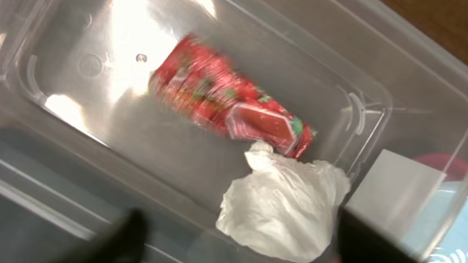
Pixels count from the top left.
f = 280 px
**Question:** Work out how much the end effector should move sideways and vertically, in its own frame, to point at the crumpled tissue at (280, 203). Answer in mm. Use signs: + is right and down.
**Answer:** [28, 70]

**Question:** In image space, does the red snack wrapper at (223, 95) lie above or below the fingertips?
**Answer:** above

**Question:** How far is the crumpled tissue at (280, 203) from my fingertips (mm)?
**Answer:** 114

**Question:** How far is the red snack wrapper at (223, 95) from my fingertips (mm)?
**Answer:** 145

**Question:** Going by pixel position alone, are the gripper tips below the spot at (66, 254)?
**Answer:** no

